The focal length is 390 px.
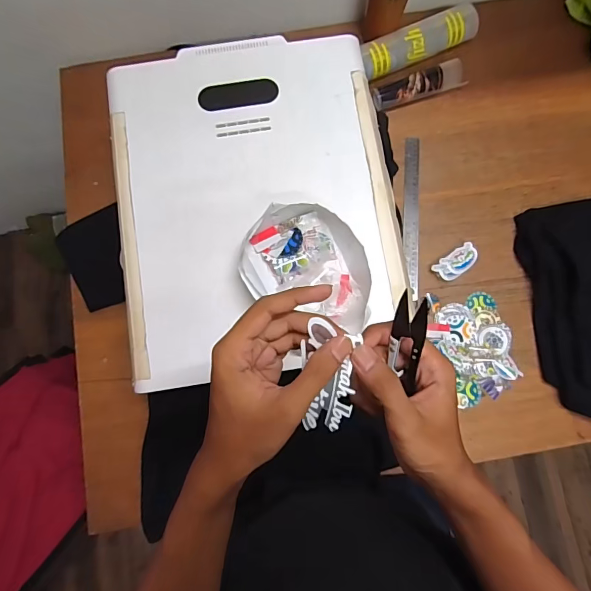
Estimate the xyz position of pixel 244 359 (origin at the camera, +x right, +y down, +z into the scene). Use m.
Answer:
(-0.036, 0.045, 0.278)

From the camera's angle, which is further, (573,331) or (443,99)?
(443,99)

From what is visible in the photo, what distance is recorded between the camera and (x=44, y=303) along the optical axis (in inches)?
60.68

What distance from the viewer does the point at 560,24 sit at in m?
0.806

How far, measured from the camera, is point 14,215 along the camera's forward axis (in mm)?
1636

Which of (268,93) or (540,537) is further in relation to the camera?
(540,537)

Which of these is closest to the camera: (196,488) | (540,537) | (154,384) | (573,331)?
(196,488)

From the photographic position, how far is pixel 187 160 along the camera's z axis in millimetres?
585

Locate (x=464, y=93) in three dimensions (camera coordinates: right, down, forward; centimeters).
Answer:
(34.0, -40.6, 79.5)

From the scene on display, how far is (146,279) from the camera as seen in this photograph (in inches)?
21.92

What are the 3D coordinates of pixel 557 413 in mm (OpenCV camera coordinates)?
(451, 204, 686)

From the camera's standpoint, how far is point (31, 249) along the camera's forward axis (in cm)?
153.2

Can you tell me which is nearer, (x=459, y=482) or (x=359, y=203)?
(x=459, y=482)

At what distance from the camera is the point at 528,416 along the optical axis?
686 mm

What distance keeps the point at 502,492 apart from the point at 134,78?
1.645 metres

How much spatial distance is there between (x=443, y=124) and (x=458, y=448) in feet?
2.264

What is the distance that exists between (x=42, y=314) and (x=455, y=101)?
1.587 meters

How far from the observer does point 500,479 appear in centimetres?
141.6

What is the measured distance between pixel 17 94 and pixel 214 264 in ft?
4.716

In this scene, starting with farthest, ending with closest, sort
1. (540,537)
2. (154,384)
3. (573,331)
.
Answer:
(540,537)
(573,331)
(154,384)

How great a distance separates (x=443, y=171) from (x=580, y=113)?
29.6 centimetres

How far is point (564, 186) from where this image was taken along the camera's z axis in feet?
2.482

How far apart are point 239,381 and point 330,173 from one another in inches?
15.97
